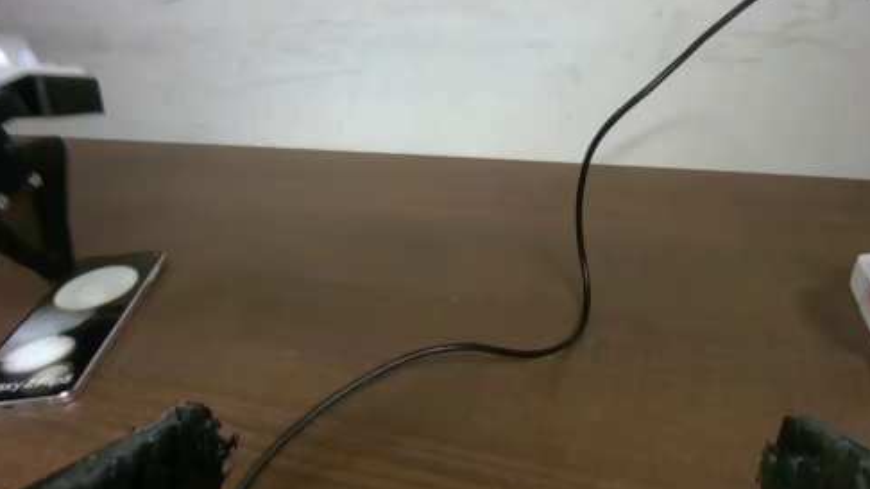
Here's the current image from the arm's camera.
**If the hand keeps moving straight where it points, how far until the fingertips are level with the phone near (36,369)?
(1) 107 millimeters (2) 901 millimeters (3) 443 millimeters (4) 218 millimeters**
4

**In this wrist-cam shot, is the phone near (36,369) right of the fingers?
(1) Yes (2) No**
2

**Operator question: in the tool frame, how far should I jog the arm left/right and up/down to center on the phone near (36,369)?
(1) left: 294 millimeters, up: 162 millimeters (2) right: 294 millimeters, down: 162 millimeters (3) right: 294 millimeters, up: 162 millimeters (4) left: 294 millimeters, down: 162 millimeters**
4

